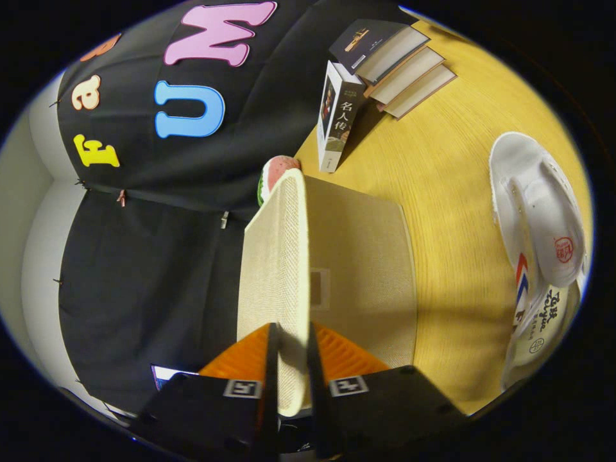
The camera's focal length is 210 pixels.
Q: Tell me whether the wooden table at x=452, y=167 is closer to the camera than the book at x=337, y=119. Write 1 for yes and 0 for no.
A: 1
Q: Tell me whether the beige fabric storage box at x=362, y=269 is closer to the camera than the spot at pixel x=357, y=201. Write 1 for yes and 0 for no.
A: 1
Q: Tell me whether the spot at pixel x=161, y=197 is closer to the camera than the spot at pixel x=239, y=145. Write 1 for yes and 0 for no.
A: 0
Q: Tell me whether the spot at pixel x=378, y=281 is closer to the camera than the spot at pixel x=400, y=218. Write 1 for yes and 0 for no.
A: 1
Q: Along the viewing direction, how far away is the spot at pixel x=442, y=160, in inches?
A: 8.8
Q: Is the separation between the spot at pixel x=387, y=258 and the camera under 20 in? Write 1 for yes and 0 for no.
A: 1
